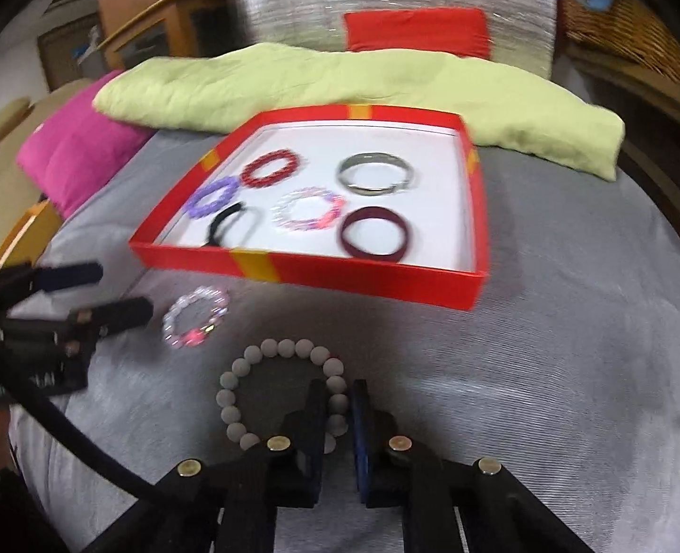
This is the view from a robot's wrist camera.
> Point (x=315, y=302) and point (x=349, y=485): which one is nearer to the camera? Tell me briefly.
It looks like point (x=349, y=485) is nearer.
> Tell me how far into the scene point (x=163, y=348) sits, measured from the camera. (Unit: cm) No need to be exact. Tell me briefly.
It's about 15 cm away.
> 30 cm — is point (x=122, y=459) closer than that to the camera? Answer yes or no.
yes
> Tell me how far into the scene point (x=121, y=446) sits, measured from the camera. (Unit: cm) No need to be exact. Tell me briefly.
11 cm from the camera.
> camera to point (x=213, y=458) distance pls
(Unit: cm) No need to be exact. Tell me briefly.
Approximately 11 cm.
